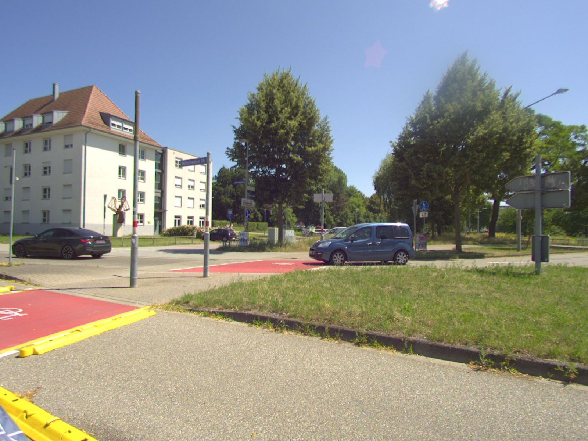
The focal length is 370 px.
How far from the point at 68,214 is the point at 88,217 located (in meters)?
2.78

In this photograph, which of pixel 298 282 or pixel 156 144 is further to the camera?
pixel 156 144

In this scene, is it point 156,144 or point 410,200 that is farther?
point 156,144

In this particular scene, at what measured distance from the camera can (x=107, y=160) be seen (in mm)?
40930

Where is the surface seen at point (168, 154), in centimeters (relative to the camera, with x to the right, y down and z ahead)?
(-1748, -897, 5032)

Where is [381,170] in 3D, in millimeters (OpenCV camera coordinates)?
(9790, -5488, 41921)

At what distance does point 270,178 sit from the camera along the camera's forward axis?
987 inches

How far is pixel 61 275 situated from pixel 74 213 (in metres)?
33.7

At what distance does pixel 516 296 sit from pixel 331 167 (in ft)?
60.0

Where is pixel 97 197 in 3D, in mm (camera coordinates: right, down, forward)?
(-21848, -2444, 39650)

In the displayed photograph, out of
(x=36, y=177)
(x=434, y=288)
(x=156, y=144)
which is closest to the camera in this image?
(x=434, y=288)

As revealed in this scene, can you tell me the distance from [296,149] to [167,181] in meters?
32.1

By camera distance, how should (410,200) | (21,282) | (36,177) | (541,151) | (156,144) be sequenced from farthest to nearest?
(156,144)
(36,177)
(410,200)
(541,151)
(21,282)

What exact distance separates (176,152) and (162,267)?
4087cm

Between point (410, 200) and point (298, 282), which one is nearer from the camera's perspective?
point (298, 282)

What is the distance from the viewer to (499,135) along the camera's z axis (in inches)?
775

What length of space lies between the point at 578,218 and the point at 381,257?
76567 millimetres

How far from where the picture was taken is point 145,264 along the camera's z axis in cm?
1535

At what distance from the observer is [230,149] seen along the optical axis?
2402 centimetres

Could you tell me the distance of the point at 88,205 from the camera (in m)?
38.6

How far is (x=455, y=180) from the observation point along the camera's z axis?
933 inches

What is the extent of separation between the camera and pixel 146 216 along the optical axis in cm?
4641

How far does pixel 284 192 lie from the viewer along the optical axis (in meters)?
26.0
